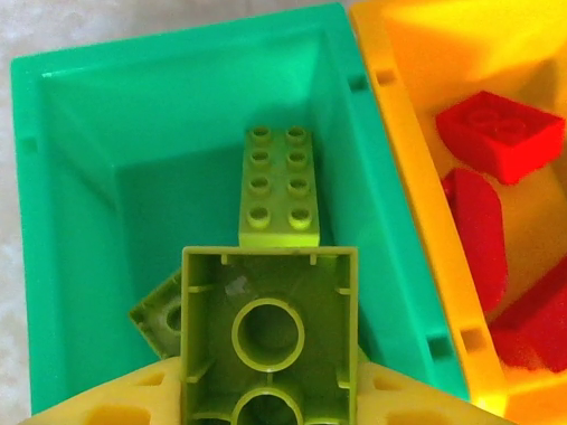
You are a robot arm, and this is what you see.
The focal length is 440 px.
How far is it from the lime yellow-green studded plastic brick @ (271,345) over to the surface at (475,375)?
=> I'd say 7.3 cm.
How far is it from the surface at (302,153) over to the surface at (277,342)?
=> I'd say 12.1 cm.
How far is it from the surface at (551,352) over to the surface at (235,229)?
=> I'd say 14.1 cm.
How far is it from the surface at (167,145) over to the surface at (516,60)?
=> I'd say 16.9 cm.
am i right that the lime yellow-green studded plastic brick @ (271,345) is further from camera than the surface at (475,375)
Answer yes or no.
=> No.
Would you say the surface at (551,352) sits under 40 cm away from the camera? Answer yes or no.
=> Yes.
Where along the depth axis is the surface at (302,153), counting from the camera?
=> The camera is 19.3 cm from the surface at (302,153).
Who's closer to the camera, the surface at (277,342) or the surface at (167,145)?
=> The surface at (277,342) is in front.
